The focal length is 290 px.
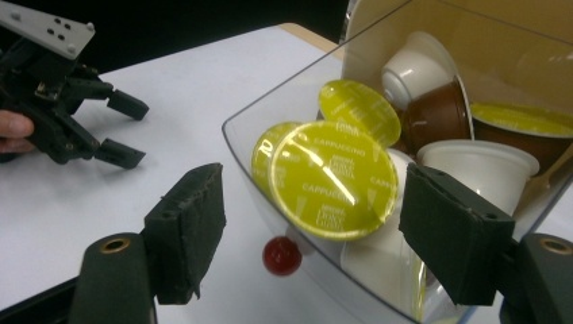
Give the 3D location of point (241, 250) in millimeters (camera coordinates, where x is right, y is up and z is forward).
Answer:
(-38, -76, 251)

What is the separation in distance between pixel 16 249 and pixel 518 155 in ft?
1.15

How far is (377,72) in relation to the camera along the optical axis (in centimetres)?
19.7

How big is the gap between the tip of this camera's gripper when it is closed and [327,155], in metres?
0.02

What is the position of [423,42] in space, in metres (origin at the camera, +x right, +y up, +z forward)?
(0.085, 0.074, 0.181)

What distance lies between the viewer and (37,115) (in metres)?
0.24

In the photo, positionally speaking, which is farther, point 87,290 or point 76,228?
point 76,228

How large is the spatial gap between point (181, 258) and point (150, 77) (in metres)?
0.43

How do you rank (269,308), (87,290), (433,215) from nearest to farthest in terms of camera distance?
(87,290) → (433,215) → (269,308)

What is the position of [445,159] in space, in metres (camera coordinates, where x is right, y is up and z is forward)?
(0.076, 0.001, 0.140)

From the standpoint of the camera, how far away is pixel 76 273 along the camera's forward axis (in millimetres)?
230

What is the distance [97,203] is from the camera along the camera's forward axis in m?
0.28

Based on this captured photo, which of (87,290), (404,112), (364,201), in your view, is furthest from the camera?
(404,112)

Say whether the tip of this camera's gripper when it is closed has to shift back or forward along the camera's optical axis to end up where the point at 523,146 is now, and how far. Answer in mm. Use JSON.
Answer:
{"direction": "forward", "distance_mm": 22}

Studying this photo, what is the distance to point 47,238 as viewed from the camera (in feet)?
0.81

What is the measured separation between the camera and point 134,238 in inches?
2.56

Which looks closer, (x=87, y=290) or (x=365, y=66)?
(x=87, y=290)

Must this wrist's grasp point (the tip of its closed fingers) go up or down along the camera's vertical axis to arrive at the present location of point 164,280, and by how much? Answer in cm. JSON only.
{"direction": "down", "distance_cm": 2.2}

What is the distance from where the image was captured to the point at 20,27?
220 mm

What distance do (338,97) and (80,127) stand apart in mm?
240

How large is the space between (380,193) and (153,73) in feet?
1.38

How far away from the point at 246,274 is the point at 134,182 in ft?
0.50

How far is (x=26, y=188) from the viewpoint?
282 millimetres

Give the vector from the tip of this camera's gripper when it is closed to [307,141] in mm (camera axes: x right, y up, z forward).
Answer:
(1, 16, 18)

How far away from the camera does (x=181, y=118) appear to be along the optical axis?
1.211 feet
